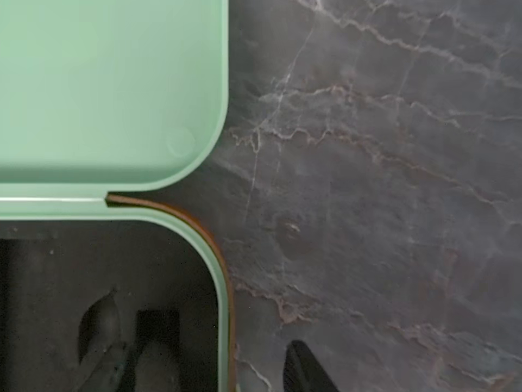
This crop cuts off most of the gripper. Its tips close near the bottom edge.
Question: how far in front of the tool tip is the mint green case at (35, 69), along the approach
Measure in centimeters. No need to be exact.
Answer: Approximately 5 centimetres

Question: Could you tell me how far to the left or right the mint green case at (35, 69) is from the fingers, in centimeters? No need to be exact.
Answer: Left by 5 centimetres

